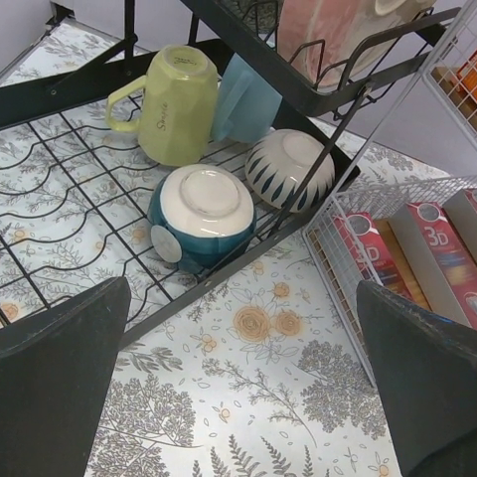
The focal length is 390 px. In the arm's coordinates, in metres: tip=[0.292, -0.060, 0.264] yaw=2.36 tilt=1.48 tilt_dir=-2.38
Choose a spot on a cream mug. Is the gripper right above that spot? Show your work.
Cream mug: at (179, 84)
Where the gripper would land: (158, 412)
Offset right in the image ≈ -0.032 m (measured in the arm's xy plane; from this camera angle, the point appears right of the landing spot)
Offset up in the image ≈ 0.268 m
Image right, in the arm's axes = (cos(yaw), sin(yaw)) = (cos(2.36), sin(2.36)) = (-0.710, 0.704)
Image up, in the arm's axes = (-sin(yaw), cos(yaw)) = (-0.704, -0.710)
Move = offset right × image right + offset up × image up = -0.032 × (-0.710, 0.704) + 0.268 × (-0.704, -0.710) = (-0.166, -0.213) m
Target = tip + move = (0.292, -0.060) + (-0.166, -0.213) = (0.126, -0.273) m
Length of the move = √((-0.166)² + (-0.213)²) = 0.270 m
Lined up (within 0.02 m)? 0.270 ≥ 0.02, so no
